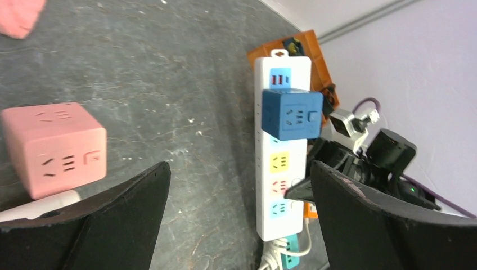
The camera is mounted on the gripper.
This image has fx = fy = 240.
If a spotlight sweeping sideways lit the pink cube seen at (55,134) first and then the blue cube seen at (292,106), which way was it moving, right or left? Right
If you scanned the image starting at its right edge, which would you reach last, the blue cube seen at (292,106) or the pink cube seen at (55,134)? The pink cube
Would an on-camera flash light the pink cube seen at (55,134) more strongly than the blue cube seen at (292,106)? Yes
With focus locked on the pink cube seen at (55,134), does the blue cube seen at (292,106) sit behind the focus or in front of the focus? Behind the focus
